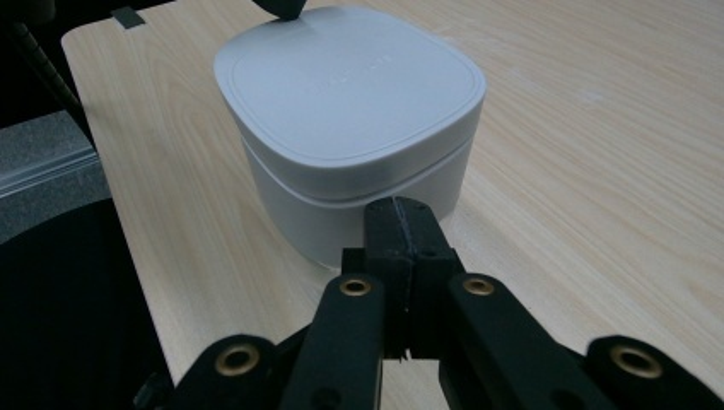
Point column 253, row 234 lies at roughly 217 mm from the camera.
Seen from the camera, point column 251, row 262 lies at a depth of 207 mm.
The range offset of point column 122, row 41 beyond point column 397, row 65 is 233 mm.
The range from the camera to point column 608, row 303 is 190 mm.
Point column 490, row 144 is at a depth of 260 mm.
The depth of point column 687, row 240 is 211 mm.
